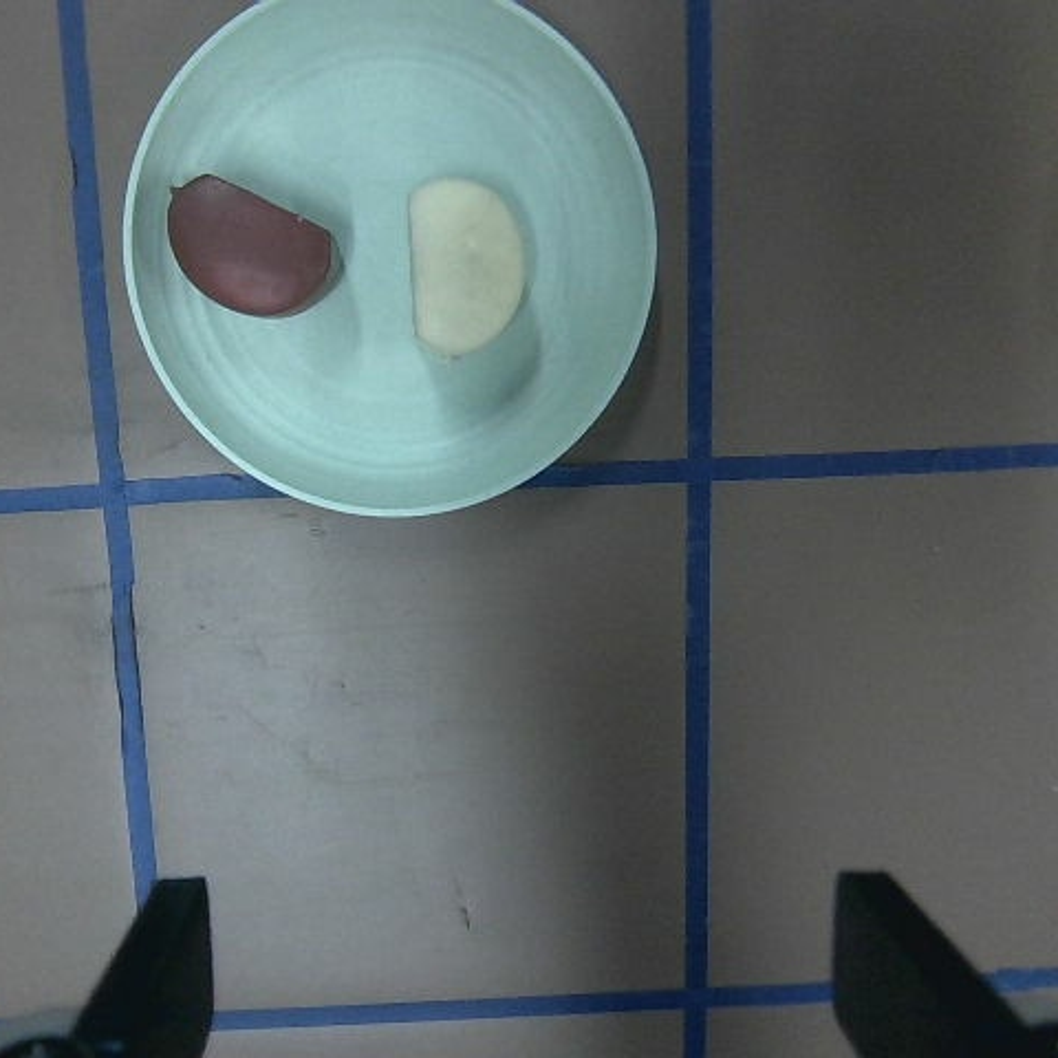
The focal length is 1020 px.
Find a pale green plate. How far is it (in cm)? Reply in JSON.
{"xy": [325, 104], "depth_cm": 39.4}
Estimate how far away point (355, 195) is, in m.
0.400
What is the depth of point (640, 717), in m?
0.441
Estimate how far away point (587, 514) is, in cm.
42.6
